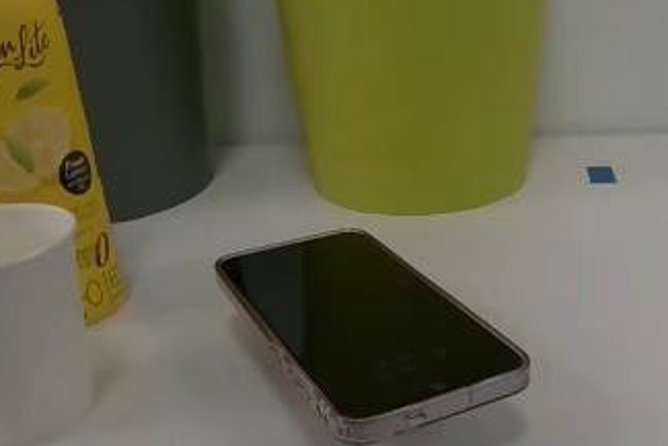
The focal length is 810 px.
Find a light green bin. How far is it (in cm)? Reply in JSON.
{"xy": [407, 7], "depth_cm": 47.1}
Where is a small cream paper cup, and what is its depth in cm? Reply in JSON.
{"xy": [15, 319], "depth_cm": 29.8}
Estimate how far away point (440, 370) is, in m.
0.296
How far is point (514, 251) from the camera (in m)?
0.482
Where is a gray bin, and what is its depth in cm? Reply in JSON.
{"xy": [81, 19], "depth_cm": 47.6}
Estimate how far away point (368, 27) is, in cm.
47.8
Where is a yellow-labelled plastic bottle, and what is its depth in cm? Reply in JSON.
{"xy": [21, 142], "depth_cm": 36.2}
